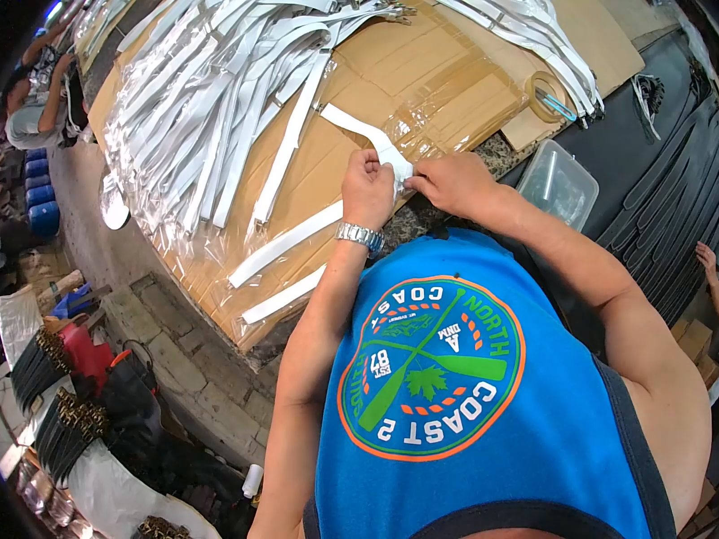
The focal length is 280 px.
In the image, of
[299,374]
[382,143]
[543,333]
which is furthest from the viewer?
[382,143]

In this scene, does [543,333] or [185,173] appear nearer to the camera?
[543,333]

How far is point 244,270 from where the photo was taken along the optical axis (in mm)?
503

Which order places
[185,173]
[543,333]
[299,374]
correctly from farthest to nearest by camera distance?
[185,173], [299,374], [543,333]

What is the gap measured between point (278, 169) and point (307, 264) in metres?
0.177

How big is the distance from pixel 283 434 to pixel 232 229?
0.386m

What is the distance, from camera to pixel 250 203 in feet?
1.552

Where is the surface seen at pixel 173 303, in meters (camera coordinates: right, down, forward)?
(-1.164, 0.193, 1.431)

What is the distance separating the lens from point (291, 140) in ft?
1.394

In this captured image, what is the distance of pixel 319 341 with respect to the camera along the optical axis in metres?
0.320

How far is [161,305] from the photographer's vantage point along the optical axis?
4.335 feet

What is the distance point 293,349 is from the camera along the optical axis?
0.326m

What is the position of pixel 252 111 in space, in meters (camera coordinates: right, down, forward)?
(-0.191, -0.277, 0.401)

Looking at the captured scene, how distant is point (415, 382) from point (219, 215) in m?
0.449

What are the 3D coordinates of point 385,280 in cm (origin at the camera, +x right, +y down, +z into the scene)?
(3.2, 1.3, 33.7)

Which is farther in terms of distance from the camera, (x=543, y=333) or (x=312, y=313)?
(x=312, y=313)

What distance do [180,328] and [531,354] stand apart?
170.9 cm

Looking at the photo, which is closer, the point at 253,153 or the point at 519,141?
the point at 519,141

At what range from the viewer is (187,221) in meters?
0.466

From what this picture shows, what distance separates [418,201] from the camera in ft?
1.510

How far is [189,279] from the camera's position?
21.11 inches

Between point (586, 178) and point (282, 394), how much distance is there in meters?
0.625

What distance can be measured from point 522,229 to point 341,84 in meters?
0.360
